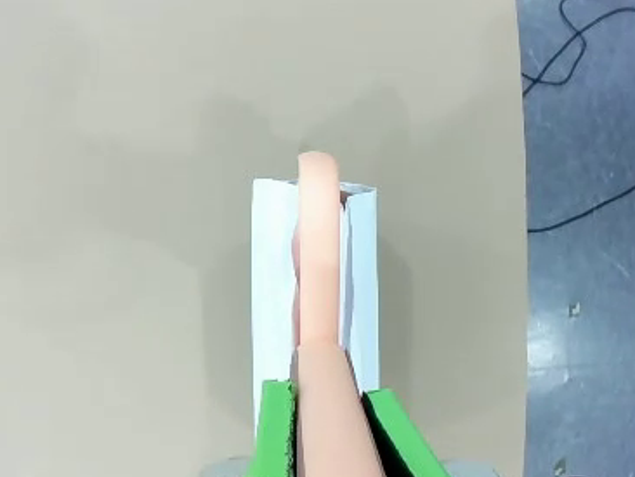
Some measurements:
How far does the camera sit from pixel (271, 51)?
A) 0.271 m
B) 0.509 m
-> A)
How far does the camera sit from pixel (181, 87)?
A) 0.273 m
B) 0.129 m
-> A)
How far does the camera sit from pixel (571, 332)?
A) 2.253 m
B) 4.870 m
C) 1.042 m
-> C)
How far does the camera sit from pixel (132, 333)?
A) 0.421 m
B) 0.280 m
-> B)
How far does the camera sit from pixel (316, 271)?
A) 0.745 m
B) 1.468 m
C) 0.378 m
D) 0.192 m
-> D)
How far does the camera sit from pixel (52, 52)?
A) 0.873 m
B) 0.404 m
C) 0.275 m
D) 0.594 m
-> C)
